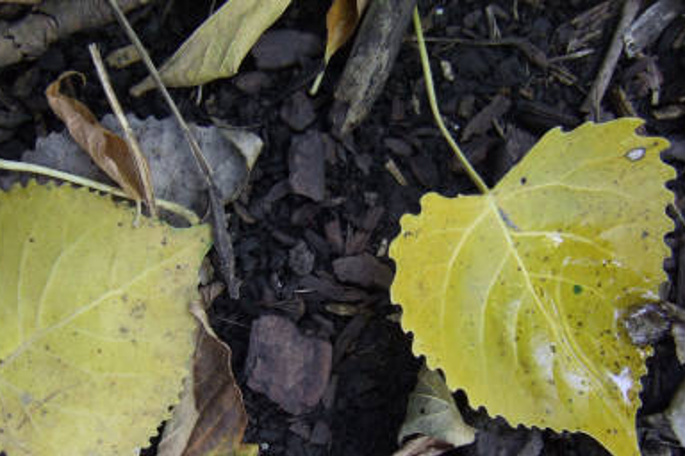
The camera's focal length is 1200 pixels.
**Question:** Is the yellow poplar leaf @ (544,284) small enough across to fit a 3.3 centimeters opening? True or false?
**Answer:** False

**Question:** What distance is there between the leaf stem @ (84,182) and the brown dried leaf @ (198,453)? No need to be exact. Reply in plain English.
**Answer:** The Euclidean distance from the leaf stem @ (84,182) to the brown dried leaf @ (198,453) measures 8 centimeters.

